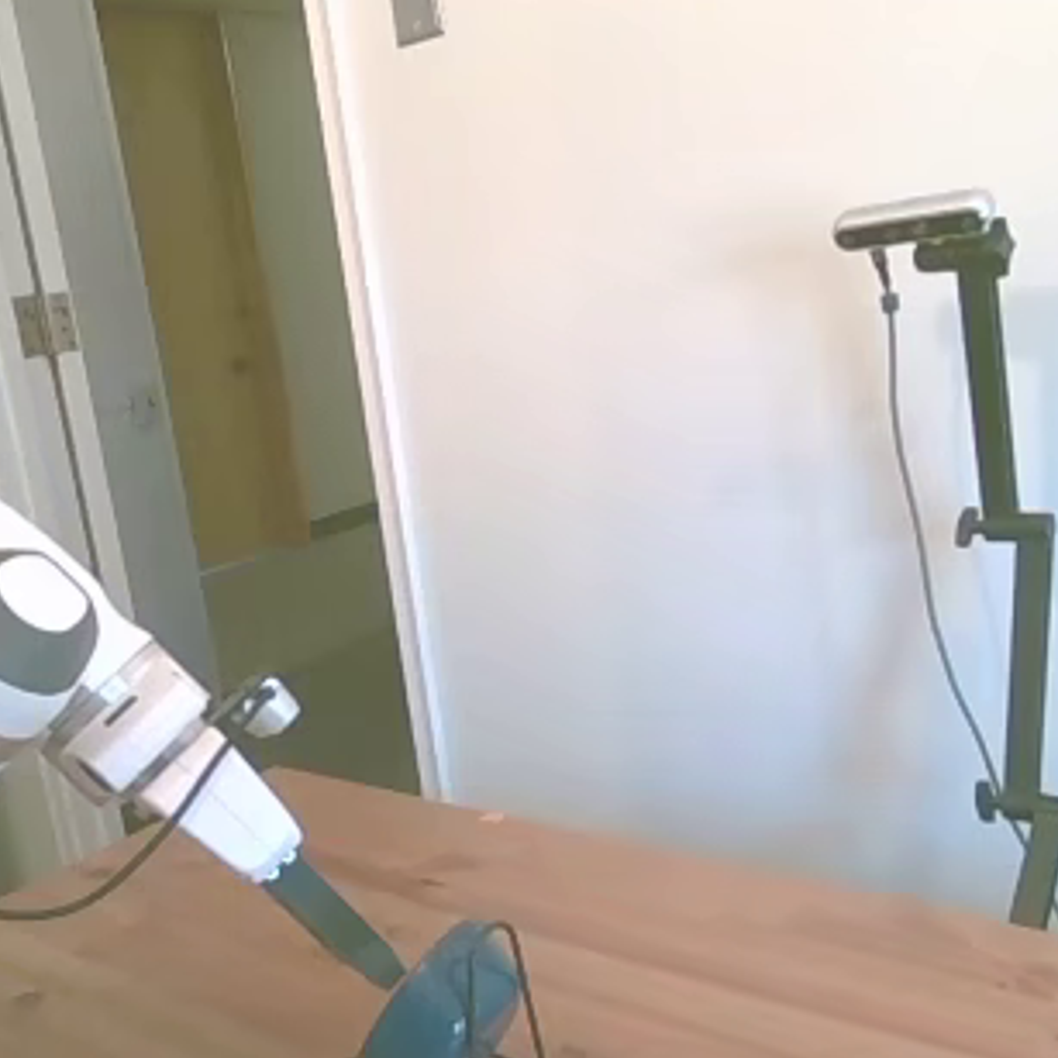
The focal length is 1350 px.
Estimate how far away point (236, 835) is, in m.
0.671
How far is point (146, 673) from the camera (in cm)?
72.8
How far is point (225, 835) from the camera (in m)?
0.670
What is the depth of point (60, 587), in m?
0.677
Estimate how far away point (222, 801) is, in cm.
67.3
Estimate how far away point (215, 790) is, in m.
0.673
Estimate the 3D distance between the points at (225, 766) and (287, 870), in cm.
7.3
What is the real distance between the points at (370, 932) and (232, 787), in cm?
12.2
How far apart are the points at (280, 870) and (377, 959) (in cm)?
7.7
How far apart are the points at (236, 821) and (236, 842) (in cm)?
1.0
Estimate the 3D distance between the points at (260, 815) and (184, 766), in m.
0.045
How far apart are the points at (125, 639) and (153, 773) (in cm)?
9.1
